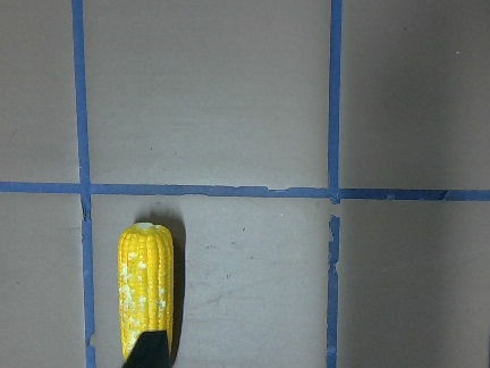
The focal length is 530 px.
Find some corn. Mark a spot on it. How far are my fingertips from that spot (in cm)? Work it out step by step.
Where the fingertips would meet: pixel (325, 340), depth ≈ 16.0 cm
Corn: pixel (146, 243), depth ≈ 46.4 cm
Forward = object depth − fingertip depth = 46.4 − 16.0 = 30.4 cm
Right of the fingertips ≈ -13.4 cm
Down from the fingertips ≈ 2.3 cm
Distance = √(forward² + right² + down²) = √(30.4² + (-13.4)² + 2.3²) = 33.3 cm
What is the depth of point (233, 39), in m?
0.48
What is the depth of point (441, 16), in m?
0.47
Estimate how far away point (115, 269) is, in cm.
51.6
